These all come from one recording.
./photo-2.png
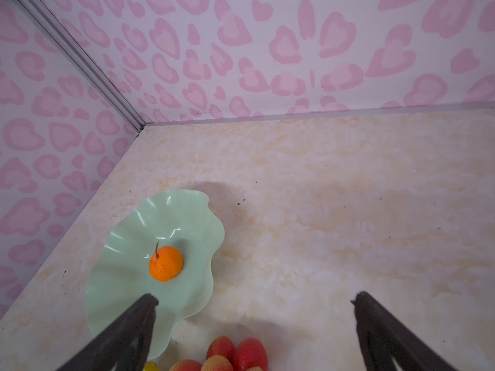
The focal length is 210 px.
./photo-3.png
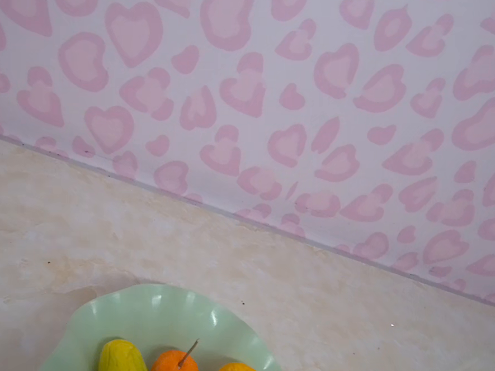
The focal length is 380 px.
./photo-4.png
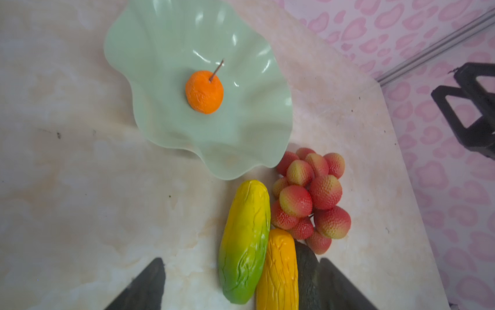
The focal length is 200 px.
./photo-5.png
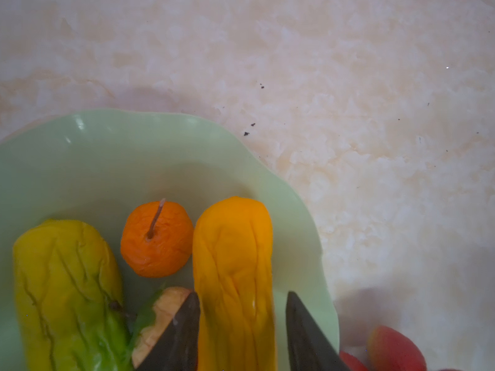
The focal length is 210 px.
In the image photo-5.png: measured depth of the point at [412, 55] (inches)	10.4
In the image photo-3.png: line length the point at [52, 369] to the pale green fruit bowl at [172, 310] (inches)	5.2
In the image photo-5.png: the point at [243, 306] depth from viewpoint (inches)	3.8
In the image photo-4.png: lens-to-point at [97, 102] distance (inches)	7.8
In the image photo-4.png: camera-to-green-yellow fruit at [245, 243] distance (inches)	7.7
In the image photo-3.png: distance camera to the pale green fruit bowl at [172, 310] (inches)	14.2
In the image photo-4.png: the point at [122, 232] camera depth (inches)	7.0
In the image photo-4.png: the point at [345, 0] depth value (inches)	21.4
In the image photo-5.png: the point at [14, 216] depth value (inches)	4.5
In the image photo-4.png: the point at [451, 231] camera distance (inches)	24.6
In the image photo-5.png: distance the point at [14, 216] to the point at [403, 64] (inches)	15.2
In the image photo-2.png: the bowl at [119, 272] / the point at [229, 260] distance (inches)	7.4
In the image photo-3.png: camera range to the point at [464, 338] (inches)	25.8
